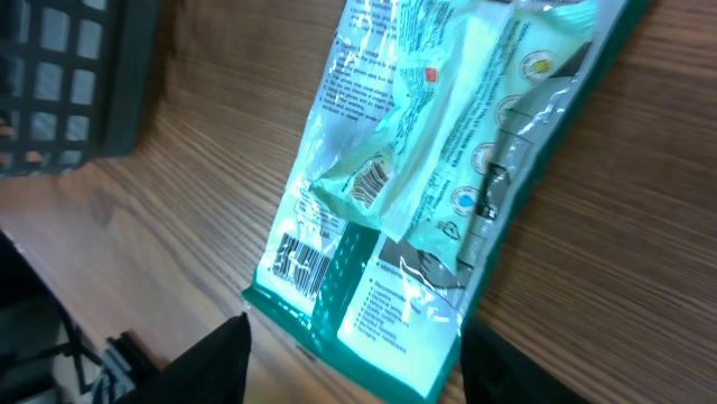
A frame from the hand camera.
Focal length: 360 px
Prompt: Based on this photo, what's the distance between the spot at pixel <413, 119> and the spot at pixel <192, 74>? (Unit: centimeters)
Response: They're about 22 cm apart.

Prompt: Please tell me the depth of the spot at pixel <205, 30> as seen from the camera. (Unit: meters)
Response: I'd say 0.28 m.

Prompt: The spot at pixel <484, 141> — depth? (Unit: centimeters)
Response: About 14 cm.

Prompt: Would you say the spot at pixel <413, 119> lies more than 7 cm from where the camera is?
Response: yes

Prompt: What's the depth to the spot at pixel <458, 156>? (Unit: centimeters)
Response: Looks like 14 cm.

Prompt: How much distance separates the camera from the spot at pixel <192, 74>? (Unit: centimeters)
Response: Roughly 29 cm.

